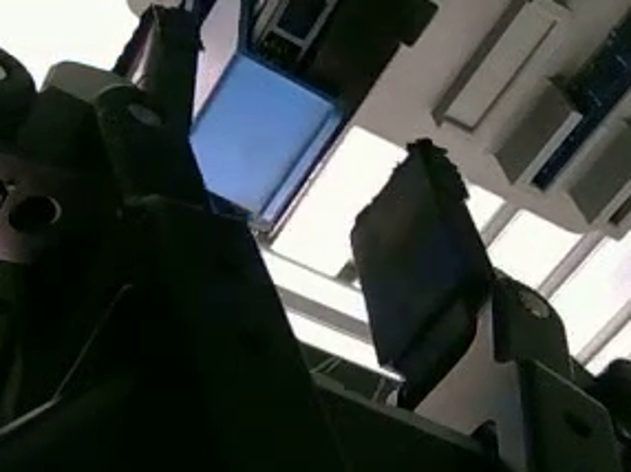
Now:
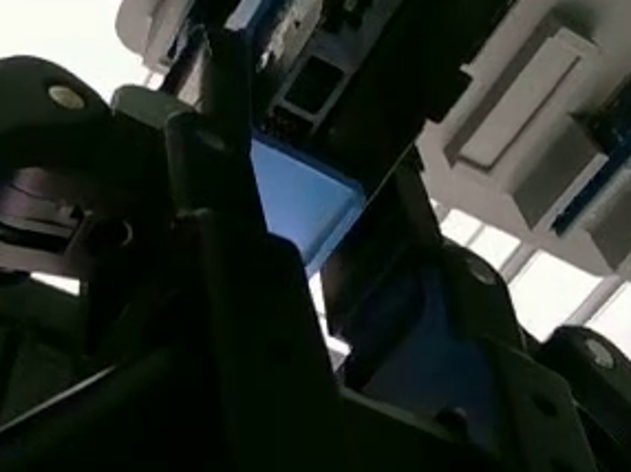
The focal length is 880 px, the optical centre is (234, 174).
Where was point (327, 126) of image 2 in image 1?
[314, 50]
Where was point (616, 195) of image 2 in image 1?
[593, 153]
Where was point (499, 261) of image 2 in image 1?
[485, 220]
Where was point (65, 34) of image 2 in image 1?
[77, 3]
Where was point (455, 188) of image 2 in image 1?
hidden
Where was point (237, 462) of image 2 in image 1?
on the gripper
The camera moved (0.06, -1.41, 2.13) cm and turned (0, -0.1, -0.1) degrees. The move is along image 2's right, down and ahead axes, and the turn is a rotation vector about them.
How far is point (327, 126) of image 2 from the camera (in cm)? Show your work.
Same point in image 1: (314, 50)
Lens distortion: small
With the camera's turn undone = (314, 50) rotated by (0, 0.1, 0.1) degrees = (316, 50)
Parallax in y = 50 - 126 = -76 px
Pixels from centre = 50 - 174 = -124 px
Depth = (focal length * move down - pixels from centre * move ahead) / parallax = (880 * (-1.41) - (-124) * 2.13) / (-76) = (-1240.8 - (-264.12)) / (-76) = -976.68 / (-76) = 12.9 cm
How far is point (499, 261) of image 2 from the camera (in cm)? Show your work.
Same point in image 1: (485, 220)
Lens distortion: small
With the camera's turn undone = (485, 220) rotated by (0, 0.1, 0.1) degrees = (487, 220)
Parallax in y = 220 - 261 = -41 px
Pixels from centre = 220 - 174 = 46 px
Depth = (focal length * move down - pixels from centre * move ahead) / parallax = (880 * (-1.41) - 46 * 2.13) / (-41) = (-1240.8 - 97.98) / (-41) = -1338.78 / (-41) = 32.7 cm
